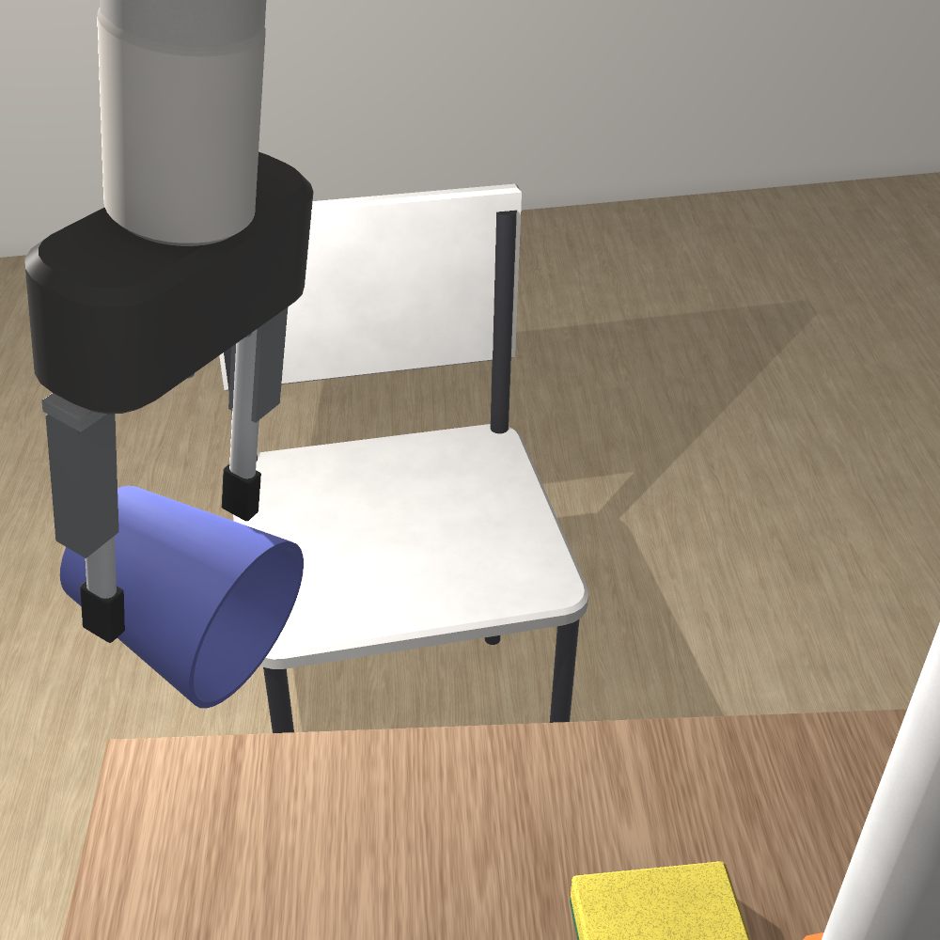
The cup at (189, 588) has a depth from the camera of 0.5 m.
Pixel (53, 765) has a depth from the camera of 1.9 m.
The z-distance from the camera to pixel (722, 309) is 3.0 m.
